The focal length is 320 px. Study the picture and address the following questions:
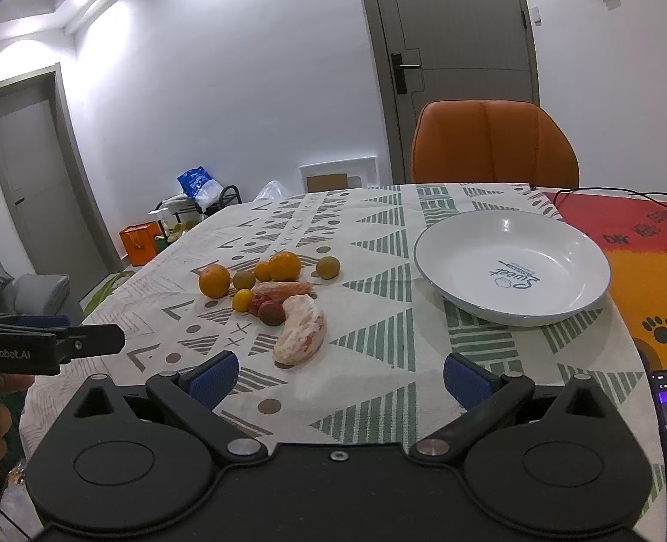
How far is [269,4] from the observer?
1327 mm

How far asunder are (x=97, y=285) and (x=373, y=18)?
287.2cm

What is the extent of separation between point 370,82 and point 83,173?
230.5cm

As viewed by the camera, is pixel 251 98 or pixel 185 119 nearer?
pixel 251 98

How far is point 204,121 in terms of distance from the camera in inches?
70.77

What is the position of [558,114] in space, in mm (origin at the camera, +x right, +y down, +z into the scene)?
(1071, -758, 1128)

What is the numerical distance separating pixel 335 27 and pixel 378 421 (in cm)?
182.3

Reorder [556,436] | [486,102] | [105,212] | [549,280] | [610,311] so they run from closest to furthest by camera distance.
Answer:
1. [556,436]
2. [610,311]
3. [549,280]
4. [486,102]
5. [105,212]

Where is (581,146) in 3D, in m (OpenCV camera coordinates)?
(1.044, -0.536, 0.983)

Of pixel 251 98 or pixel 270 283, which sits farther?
pixel 251 98

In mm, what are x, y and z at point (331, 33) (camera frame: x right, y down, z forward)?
(-19, -1272, 1384)

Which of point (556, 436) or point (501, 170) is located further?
point (501, 170)

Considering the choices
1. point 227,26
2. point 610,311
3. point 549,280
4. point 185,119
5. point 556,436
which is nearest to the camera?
point 556,436

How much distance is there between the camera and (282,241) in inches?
18.36

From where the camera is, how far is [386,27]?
1.307m

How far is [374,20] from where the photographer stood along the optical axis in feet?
4.253

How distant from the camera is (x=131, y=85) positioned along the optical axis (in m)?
1.712

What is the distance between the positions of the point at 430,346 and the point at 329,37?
175.1 cm

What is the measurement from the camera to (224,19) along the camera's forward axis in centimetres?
140.5

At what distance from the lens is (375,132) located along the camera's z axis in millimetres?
1641

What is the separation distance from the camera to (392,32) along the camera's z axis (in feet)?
4.319

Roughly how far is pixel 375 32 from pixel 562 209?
57.99 inches

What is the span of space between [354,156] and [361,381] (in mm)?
1678
